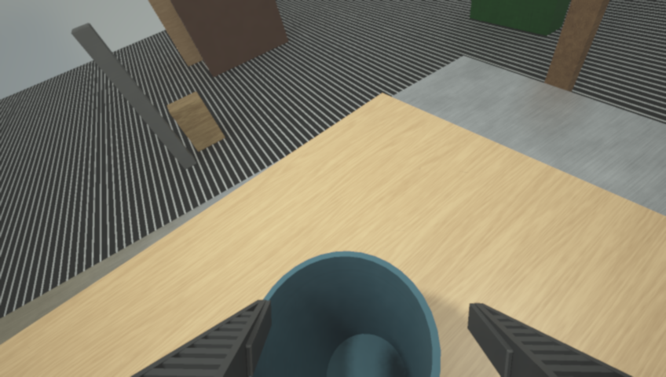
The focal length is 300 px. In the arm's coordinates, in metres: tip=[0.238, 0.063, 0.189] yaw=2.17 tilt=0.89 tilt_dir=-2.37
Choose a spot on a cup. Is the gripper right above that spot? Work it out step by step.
Cup: at (349, 321)
Spot straight below the gripper: (390, 370)
Offset right in the picture ~ -0.022 m
Offset up in the picture ~ 0.024 m
Picture right, in the arm's axes = (cos(yaw), sin(yaw)) = (cos(2.17), sin(2.17)) = (-0.564, 0.826)
Picture up, in the arm's axes = (-sin(yaw), cos(yaw)) = (-0.826, -0.564)
Move = offset right * picture right + offset up * picture up = -0.022 * (-0.564, 0.826) + 0.024 * (-0.826, -0.564) = (-0.007, -0.032) m
New position = tip + move = (0.238, 0.063) + (-0.007, -0.032) = (0.231, 0.031) m
Distance to move = sqrt((-0.007)**2 + (-0.032)**2) = 0.033 m
Lined up (within 0.02 m)? 0.033 >= 0.02, so no
